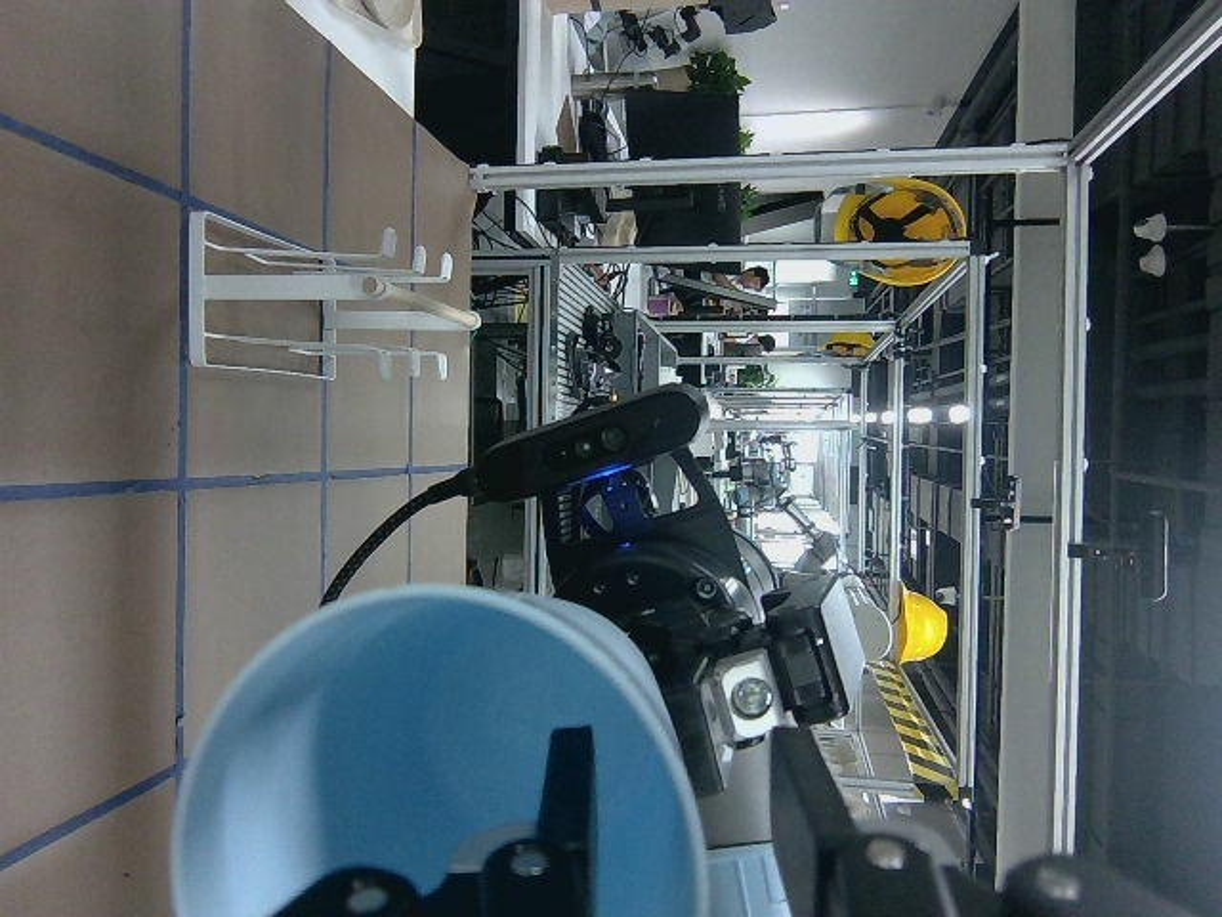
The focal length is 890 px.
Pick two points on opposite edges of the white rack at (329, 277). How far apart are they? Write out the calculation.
Physical span ≈ 28.4 cm
Edge pixels: (189, 288), (477, 314)
Span in pixels = √((477 − 189)² + (314 − 288)²) = 289 px
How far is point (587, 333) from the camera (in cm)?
232.5
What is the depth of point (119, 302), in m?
0.666
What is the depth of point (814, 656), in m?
0.208
